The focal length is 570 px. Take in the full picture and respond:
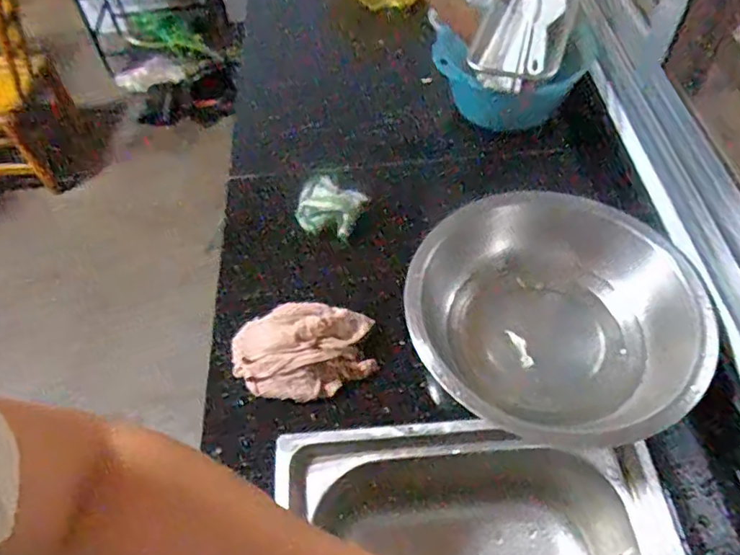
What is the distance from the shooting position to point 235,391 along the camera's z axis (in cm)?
66.9

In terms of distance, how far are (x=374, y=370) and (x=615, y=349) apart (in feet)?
0.925

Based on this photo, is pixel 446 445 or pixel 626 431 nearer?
pixel 626 431

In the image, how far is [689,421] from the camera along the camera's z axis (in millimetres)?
611

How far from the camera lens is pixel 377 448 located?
0.636 metres

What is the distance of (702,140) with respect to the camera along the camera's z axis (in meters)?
0.779

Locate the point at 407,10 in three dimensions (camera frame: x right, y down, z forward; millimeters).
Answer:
(73, -520, 1116)

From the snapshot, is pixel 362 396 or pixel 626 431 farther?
pixel 362 396

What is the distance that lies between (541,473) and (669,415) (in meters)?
0.241

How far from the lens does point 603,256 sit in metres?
0.716

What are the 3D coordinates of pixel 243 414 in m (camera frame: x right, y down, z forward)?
(-0.145, 0.158, 0.657)

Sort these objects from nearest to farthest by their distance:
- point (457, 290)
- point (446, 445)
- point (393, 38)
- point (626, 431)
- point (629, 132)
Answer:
point (626, 431), point (446, 445), point (457, 290), point (629, 132), point (393, 38)

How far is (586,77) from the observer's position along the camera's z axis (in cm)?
83.2

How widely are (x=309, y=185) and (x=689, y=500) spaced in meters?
0.603

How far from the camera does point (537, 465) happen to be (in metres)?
0.747

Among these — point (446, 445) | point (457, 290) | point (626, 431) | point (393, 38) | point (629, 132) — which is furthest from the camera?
point (393, 38)

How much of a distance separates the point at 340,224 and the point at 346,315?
6.36 inches

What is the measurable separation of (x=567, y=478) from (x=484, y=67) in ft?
1.820

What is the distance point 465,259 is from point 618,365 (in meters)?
0.213

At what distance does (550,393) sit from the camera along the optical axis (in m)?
0.661

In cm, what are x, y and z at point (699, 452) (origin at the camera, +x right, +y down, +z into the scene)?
(34.5, 18.3, 60.1)

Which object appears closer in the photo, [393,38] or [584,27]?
[584,27]

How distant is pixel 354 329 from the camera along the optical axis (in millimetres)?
675
